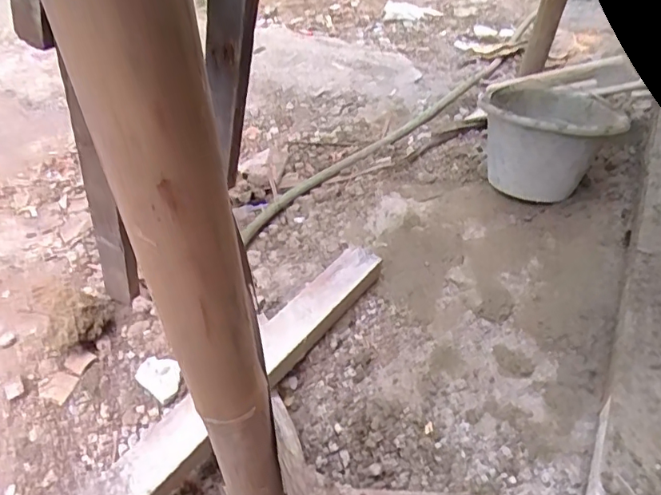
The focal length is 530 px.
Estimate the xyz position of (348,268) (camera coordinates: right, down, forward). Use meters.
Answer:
(0.031, 0.035, 0.882)

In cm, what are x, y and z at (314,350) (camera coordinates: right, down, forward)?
(-2.5, 16.3, 84.0)

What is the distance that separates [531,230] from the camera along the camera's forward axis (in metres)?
0.942

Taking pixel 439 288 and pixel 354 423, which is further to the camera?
pixel 439 288

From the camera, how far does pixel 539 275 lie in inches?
33.74

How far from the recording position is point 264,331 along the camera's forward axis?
798 millimetres

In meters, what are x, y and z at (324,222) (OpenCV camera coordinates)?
(-0.013, -0.051, 1.071)

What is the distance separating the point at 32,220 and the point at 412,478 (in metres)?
0.999

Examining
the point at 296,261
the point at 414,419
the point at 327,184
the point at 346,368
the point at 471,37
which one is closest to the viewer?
the point at 414,419

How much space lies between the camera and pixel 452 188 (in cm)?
108.9

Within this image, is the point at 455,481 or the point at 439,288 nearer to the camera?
the point at 455,481

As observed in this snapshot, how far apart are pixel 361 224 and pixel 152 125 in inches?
31.10

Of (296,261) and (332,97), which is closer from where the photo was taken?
(296,261)

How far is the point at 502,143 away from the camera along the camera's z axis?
3.077 feet

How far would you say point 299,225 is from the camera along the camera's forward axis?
1076 millimetres

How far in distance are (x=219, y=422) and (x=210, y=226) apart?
0.647ft

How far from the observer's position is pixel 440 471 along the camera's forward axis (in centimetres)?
68.0

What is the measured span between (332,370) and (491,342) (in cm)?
24.1

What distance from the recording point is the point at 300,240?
1.047 metres

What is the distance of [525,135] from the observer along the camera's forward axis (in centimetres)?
90.1

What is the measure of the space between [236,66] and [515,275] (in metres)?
0.561

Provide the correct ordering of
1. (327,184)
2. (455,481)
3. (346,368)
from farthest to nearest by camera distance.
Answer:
(327,184) → (346,368) → (455,481)

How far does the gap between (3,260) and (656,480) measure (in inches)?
46.49
